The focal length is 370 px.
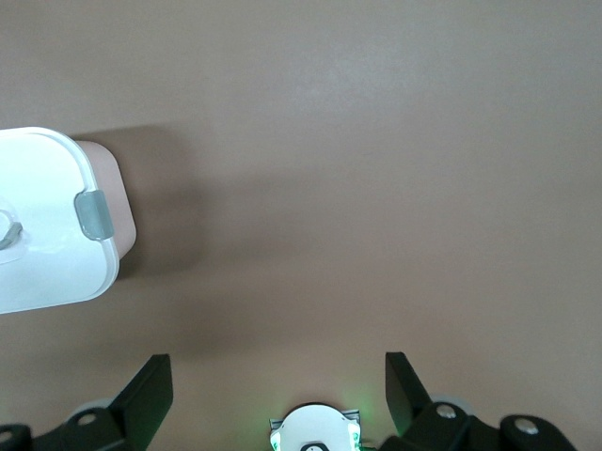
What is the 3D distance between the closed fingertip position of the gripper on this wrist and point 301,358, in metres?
0.574

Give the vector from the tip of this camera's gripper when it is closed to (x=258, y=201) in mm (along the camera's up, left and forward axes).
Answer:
(103, 66, 455)

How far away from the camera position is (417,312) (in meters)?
0.682

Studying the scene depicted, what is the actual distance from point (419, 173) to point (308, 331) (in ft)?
1.154

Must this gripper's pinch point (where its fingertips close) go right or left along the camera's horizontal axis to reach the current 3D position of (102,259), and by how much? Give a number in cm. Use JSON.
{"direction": "left", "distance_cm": 25.9}

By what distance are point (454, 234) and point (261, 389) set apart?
476 mm

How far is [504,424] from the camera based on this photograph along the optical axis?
0.098 meters

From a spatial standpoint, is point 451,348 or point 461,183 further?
point 451,348

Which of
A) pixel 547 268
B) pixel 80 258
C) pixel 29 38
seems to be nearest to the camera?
pixel 80 258

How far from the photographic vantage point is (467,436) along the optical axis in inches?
3.80

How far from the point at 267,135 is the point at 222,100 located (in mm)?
89

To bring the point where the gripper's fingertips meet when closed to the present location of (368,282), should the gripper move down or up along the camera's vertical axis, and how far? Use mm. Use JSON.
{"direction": "down", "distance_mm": 41}

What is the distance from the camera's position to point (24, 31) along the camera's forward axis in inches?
21.30

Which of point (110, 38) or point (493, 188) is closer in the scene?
point (110, 38)

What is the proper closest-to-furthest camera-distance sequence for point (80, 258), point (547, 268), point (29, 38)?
point (80, 258) → point (29, 38) → point (547, 268)

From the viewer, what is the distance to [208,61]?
1.832 feet

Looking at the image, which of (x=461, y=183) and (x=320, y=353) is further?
(x=320, y=353)

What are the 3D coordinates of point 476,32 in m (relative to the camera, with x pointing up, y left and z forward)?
(0.300, -0.267, 0.556)

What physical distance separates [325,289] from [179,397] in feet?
1.218

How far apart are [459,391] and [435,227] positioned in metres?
0.355

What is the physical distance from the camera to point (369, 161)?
605mm

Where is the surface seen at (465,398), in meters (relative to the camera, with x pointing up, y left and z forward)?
(-0.352, -0.330, 0.737)

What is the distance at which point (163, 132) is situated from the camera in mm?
585

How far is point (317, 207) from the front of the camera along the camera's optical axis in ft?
2.047

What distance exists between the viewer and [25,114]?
571 mm

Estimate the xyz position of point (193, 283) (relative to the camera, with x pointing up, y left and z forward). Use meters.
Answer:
(-0.102, 0.199, 0.656)

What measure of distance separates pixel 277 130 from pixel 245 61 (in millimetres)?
114
